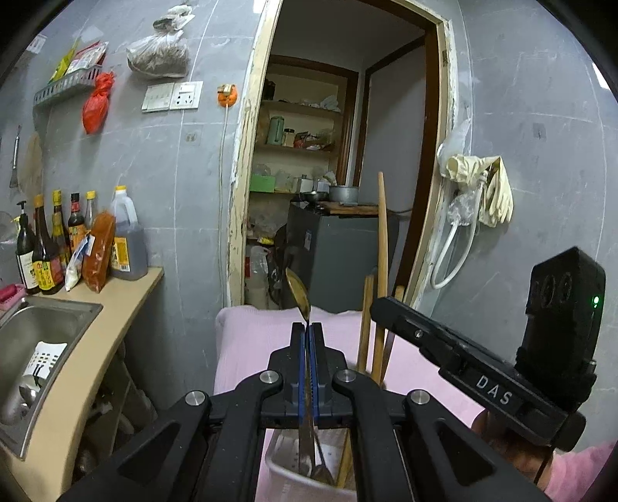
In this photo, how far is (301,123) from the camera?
1.715 m

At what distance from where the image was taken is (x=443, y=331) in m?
0.111

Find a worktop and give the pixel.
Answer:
(97, 344)

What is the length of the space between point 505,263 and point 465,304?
23.9cm

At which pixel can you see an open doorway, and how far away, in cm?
(340,174), 179.3 cm

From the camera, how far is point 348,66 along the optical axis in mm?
1427

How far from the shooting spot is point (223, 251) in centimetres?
65.2

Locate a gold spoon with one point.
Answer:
(297, 292)

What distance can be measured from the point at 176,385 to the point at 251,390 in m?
0.965

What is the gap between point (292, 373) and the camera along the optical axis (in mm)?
83

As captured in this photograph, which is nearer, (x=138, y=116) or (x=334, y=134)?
(x=138, y=116)

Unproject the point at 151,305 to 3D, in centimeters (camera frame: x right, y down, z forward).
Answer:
(-49.6, 11.7, 64.1)

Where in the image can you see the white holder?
(309,477)

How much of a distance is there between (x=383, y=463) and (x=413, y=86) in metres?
1.557

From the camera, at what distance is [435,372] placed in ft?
1.215

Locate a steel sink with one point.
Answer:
(35, 332)

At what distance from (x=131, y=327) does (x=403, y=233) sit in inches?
51.28

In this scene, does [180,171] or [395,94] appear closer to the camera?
[180,171]

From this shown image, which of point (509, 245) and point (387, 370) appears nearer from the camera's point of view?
point (387, 370)

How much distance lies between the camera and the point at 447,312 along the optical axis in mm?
857

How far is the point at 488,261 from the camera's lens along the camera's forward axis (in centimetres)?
66.2

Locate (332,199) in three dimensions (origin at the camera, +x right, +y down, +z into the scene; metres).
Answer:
(0.157, -0.406, 1.357)
